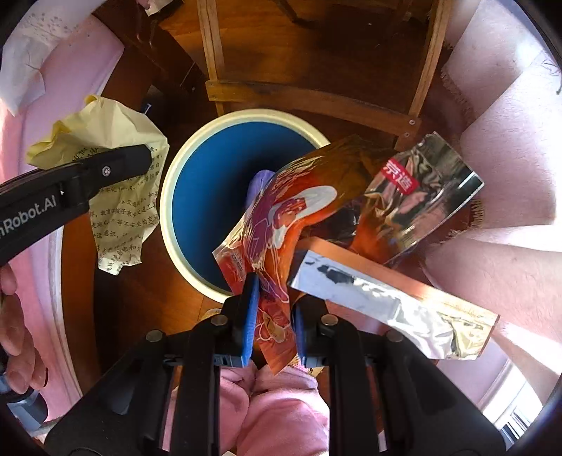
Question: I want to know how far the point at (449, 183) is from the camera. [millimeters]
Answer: 69 mm

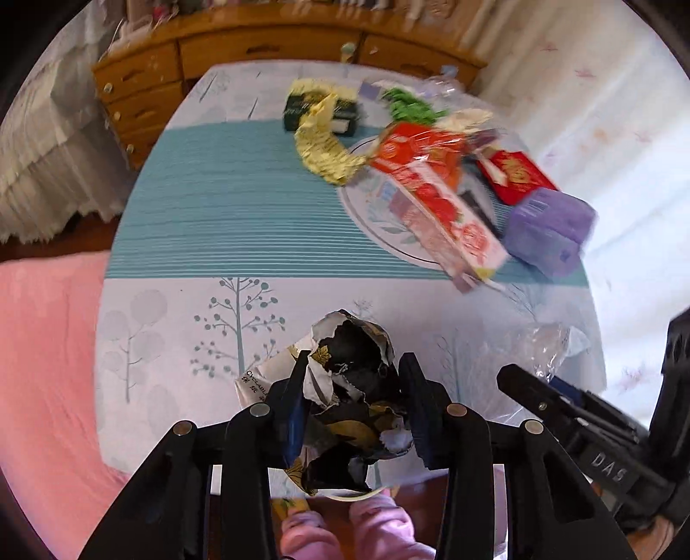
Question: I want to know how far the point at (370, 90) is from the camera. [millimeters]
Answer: 321 mm

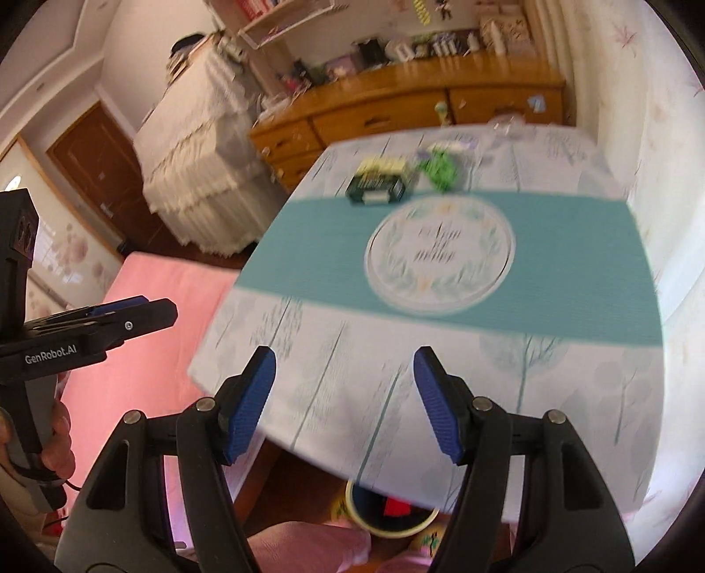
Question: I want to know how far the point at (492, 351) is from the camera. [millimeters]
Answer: 241 mm

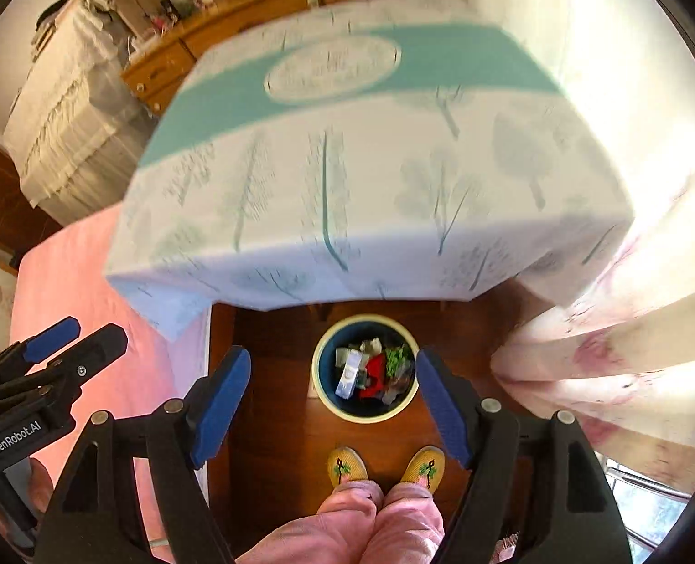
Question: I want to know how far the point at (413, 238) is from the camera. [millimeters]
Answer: 220 mm

